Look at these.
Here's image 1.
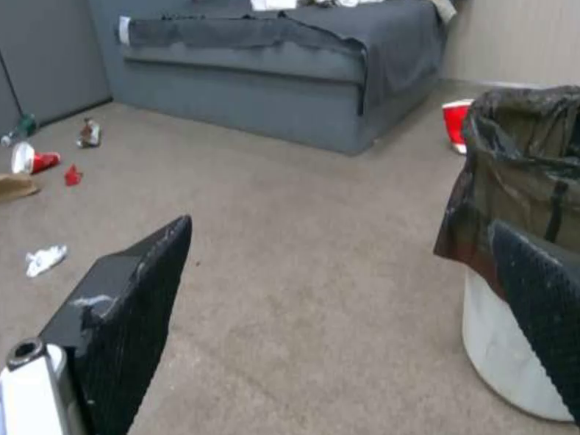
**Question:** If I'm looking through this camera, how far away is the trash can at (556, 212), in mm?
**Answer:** 334 mm

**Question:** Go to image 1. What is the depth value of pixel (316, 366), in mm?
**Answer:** 512 mm

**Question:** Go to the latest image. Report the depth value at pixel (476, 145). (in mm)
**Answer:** 397 mm

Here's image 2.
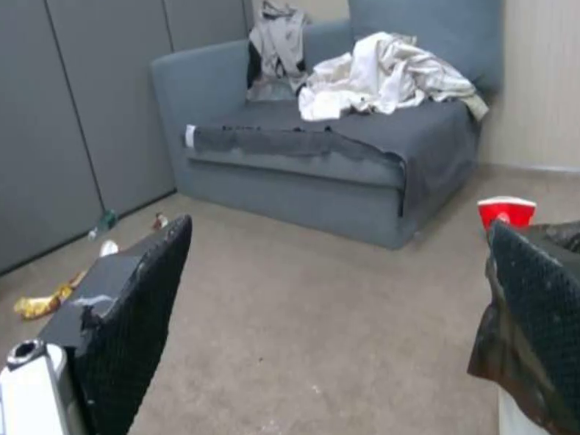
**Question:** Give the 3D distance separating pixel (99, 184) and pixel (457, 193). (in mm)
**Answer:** 1615 mm

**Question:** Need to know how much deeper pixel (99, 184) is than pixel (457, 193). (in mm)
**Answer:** 338 mm

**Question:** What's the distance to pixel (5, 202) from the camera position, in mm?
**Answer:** 1511 mm

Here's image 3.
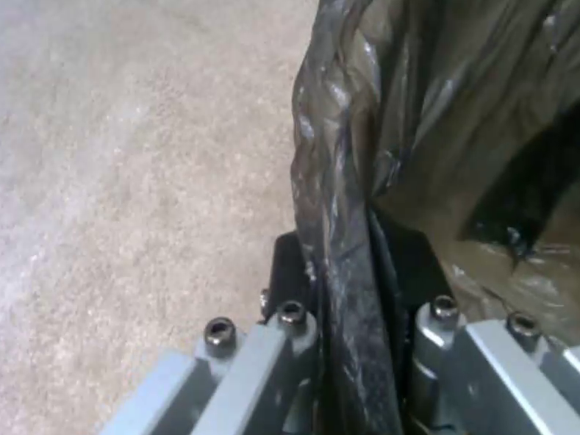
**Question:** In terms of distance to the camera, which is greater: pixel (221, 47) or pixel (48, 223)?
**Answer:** Pixel (221, 47)

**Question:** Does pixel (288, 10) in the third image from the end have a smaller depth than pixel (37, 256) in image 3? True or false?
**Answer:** False

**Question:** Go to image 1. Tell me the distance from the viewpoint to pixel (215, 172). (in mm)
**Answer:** 1066 mm

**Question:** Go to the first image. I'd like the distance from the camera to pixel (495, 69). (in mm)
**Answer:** 1455 mm

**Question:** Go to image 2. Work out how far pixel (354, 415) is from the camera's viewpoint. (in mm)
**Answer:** 682 mm

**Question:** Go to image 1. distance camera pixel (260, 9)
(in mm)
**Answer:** 1239 mm

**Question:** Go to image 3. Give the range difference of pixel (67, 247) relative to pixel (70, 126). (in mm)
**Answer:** -60 mm

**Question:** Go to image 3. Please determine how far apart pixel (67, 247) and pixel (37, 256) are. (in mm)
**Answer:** 27 mm

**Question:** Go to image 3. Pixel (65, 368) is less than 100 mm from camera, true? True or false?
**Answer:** False

